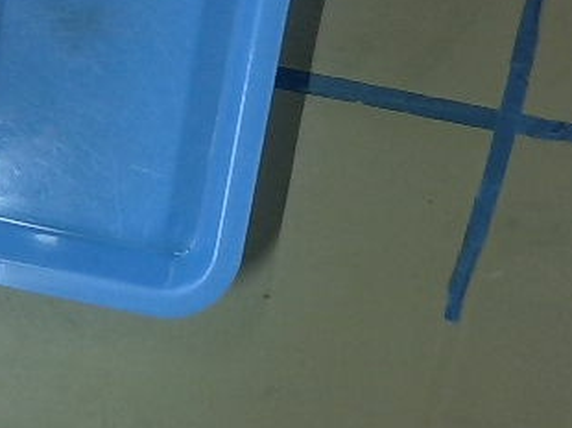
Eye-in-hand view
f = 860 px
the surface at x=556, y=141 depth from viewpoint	16 inches
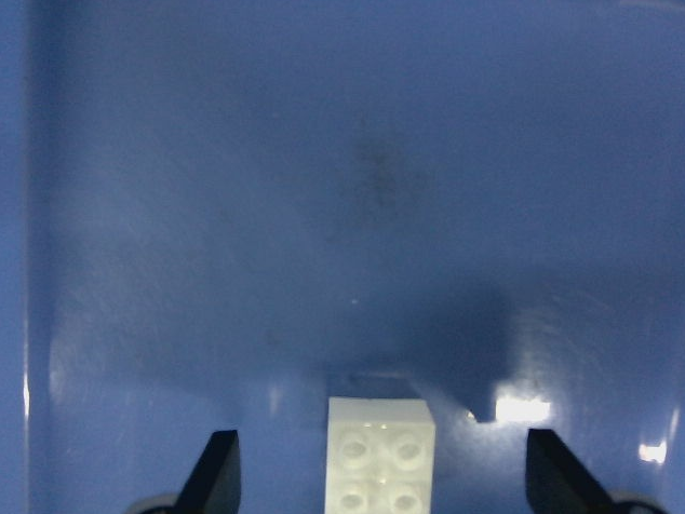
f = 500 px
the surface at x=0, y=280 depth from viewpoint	7 inches
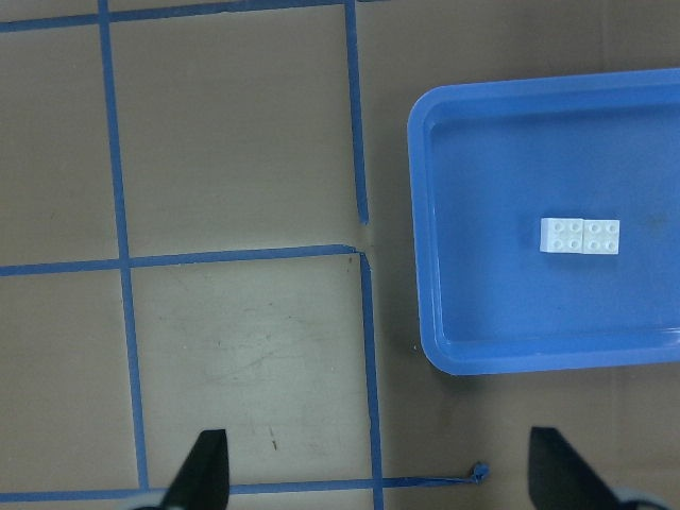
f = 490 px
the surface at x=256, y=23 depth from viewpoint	19 inches
